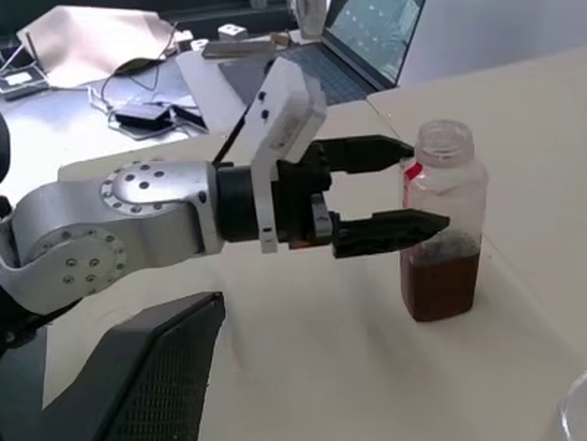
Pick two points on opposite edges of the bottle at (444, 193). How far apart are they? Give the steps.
Real size ≈ 15.7 cm
Edges: (438, 319), (448, 120)
Size in pixels = √((448 - 438)² + (319 - 120)²) = 199 px
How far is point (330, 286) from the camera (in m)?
0.50
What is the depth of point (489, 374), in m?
0.42
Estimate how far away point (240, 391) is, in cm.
41.1
